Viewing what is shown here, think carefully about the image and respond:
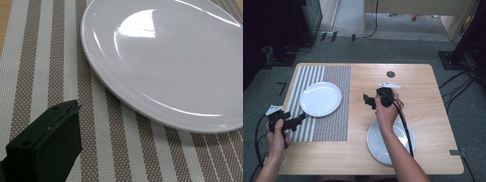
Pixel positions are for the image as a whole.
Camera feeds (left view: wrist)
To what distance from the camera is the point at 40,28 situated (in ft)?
0.72

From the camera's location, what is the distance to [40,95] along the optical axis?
18.1 centimetres

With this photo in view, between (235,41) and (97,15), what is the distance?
16.6 centimetres

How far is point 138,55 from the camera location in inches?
8.81

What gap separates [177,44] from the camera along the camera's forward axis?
0.25 m

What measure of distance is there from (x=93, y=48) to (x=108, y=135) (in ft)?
0.26

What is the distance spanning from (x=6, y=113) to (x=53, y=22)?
10.3cm

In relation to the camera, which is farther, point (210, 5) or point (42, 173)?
point (210, 5)

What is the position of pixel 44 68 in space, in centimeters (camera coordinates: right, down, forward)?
(-6.4, -1.9, 19.5)

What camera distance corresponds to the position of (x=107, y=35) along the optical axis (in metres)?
0.23

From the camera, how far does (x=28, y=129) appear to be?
7.3cm

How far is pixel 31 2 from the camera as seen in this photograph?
0.24m

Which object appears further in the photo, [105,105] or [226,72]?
[226,72]

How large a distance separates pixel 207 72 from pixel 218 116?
0.202ft

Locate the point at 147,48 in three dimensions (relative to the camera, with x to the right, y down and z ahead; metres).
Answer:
(0.028, -0.045, 0.232)

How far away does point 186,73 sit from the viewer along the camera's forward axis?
0.22m
